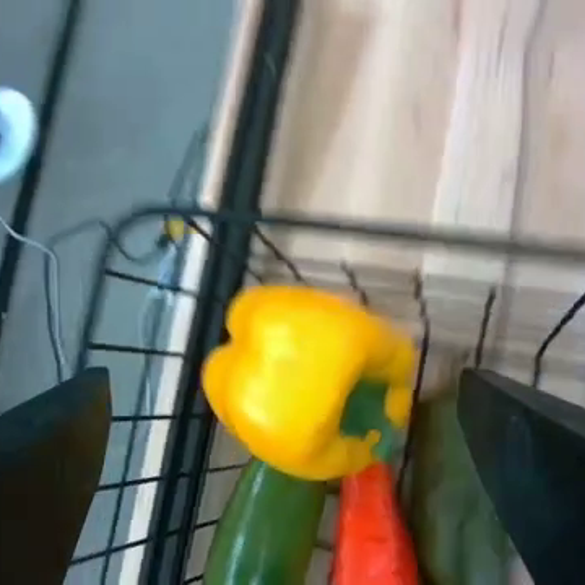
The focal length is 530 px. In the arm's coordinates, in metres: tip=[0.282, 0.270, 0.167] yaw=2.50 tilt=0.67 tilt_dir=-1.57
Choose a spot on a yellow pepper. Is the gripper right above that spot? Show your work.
Yellow pepper: at (312, 346)
Spot straight below the gripper: (384, 389)
Error right in the image: about -0.021 m
Error up in the image: about 0.015 m
Image right, in the arm's axes = (cos(yaw), sin(yaw)) = (cos(2.50), sin(2.50)) = (-0.801, 0.598)
Image up, in the arm's axes = (-sin(yaw), cos(yaw)) = (-0.598, -0.801)
Move = error right * image right + error up * image up = -0.021 * (-0.801, 0.598) + 0.015 * (-0.598, -0.801) = (0.008, -0.025) m
Target = tip + move = (0.282, 0.270) + (0.008, -0.025) = (0.290, 0.245) m
Length of the move = sqrt(0.008^2 + (-0.025)^2) = 0.026 m
Lined up (within 0.02 m)? 0.026 >= 0.02, so no
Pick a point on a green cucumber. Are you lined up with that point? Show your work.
Green cucumber: at (262, 546)
Spot straight below the gripper: (384, 389)
Error right in the image: about -0.066 m
Error up in the image: about -0.073 m
Image right, in the arm's axes = (cos(yaw), sin(yaw)) = (cos(2.50), sin(2.50)) = (-0.801, 0.598)
Image up, in the arm's axes = (-sin(yaw), cos(yaw)) = (-0.598, -0.801)
Move = error right * image right + error up * image up = -0.066 * (-0.801, 0.598) + (-0.073) * (-0.598, -0.801) = (0.097, 0.019) m
Target = tip + move = (0.282, 0.270) + (0.097, 0.019) = (0.379, 0.289) m
Length of the move = sqrt(0.097^2 + 0.019^2) = 0.099 m
Lined up (within 0.02 m)? 0.099 >= 0.02, so no
